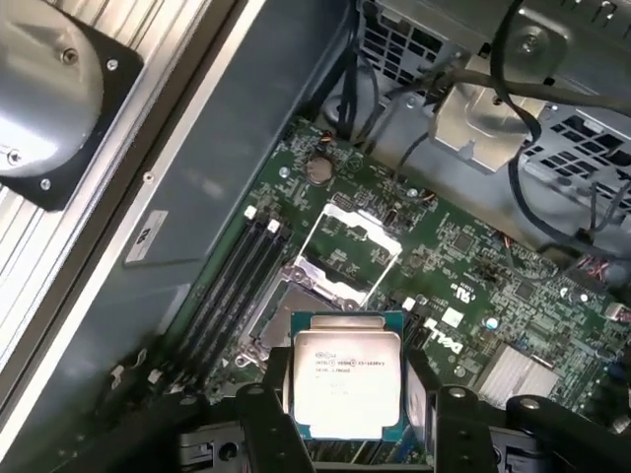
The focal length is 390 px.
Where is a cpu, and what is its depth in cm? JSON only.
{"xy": [347, 378], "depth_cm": 15.3}
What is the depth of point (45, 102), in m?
0.286
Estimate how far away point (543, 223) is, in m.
0.296
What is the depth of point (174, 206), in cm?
20.5
